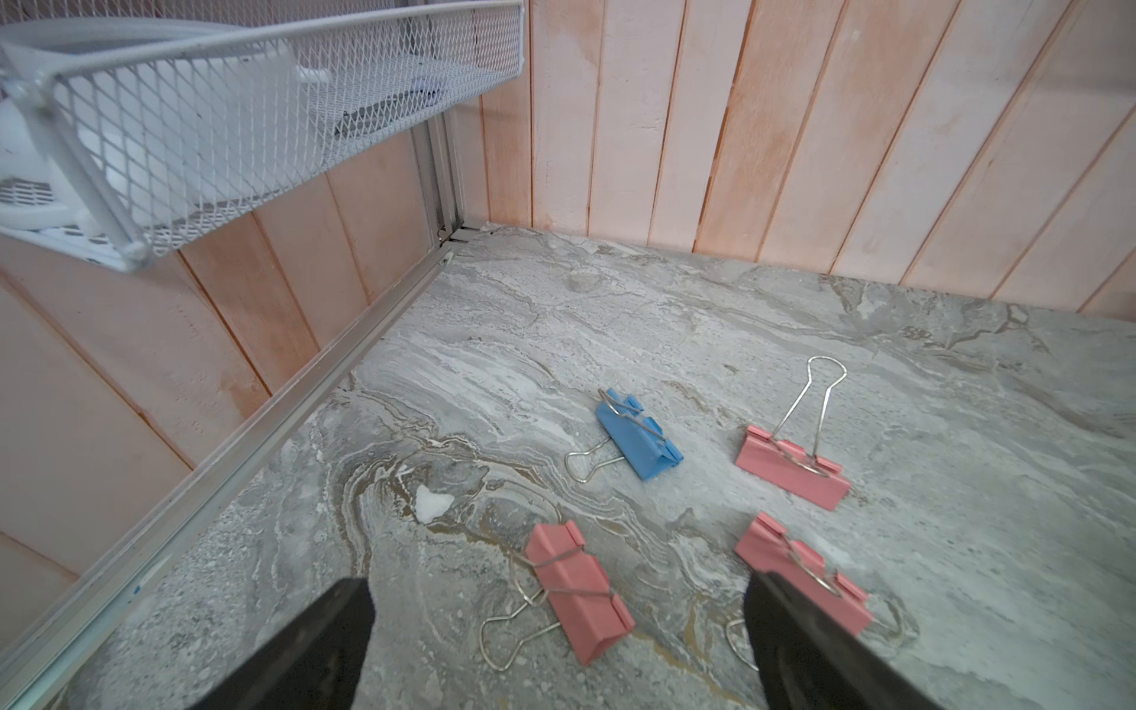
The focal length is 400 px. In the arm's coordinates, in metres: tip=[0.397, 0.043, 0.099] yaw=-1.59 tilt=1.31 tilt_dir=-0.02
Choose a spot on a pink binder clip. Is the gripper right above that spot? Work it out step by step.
Pink binder clip: pixel (775, 460)
Going straight down, the gripper lands at: (555, 686)
Error right in the image ~ 0.117 m
Error up in the image ~ 0.088 m
Image right, in the arm's axes = (cos(yaw), sin(yaw)) = (cos(-1.59), sin(-1.59)) = (-0.019, -1.000)
Image up, in the arm's axes = (-sin(yaw), cos(yaw)) = (1.000, -0.019)
Move = error right * image right + error up * image up = 0.117 * (-0.019, -1.000) + 0.088 * (1.000, -0.019) = (0.086, -0.119) m
New position = tip + move = (0.397, 0.043) + (0.086, -0.119) = (0.483, -0.076) m
Distance to move = sqrt(0.086**2 + (-0.119)**2) = 0.147 m
Lined up (within 0.02 m)? 0.147 >= 0.02, so no
